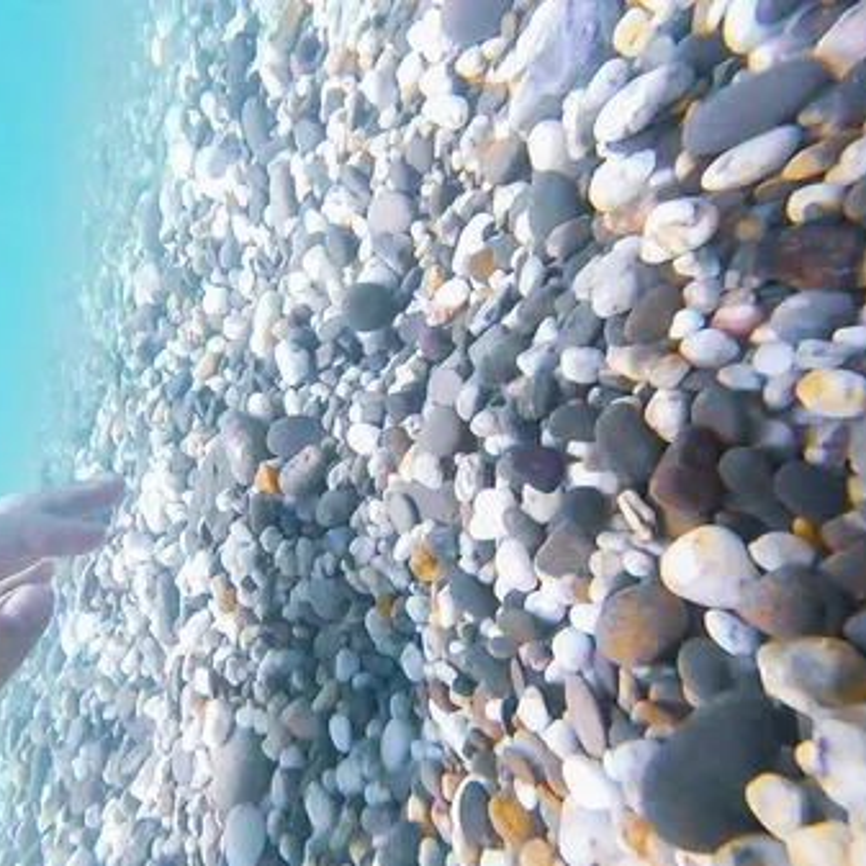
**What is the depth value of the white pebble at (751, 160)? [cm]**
42.2 centimeters

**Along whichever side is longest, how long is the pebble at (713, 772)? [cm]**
5.9 centimeters

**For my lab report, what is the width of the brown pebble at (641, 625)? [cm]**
2.9 centimeters

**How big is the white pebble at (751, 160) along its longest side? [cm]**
4.5 centimeters

